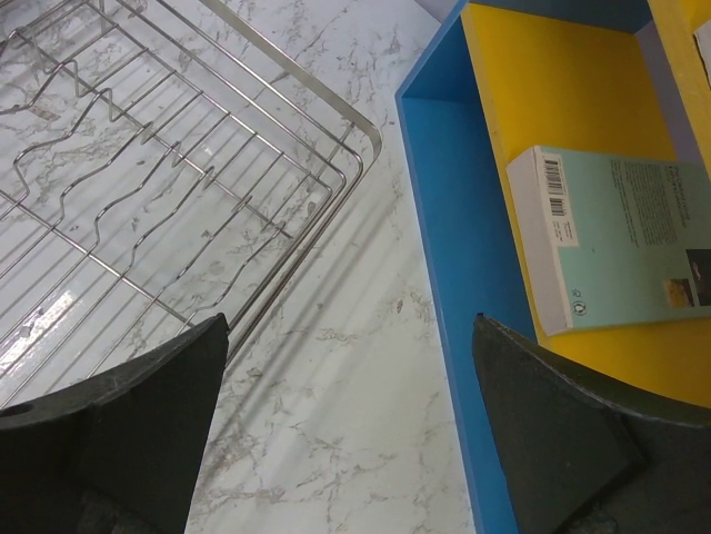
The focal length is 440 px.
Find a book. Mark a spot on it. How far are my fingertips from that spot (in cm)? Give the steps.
Where the fingertips would meet: at (348, 328), depth ≈ 14.9 cm
Book: at (622, 239), depth ≈ 31.3 cm
Ahead = object depth − fingertip depth = 31.3 − 14.9 = 16.4 cm
Right of the fingertips ≈ 19.8 cm
Down from the fingertips ≈ -4.1 cm
Straight-line distance = √(ahead² + right² + down²) = √(16.4² + 19.8² + (-4.1)²) = 26.0 cm
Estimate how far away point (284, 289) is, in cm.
39.4
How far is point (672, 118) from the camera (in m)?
0.41
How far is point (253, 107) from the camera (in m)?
0.43
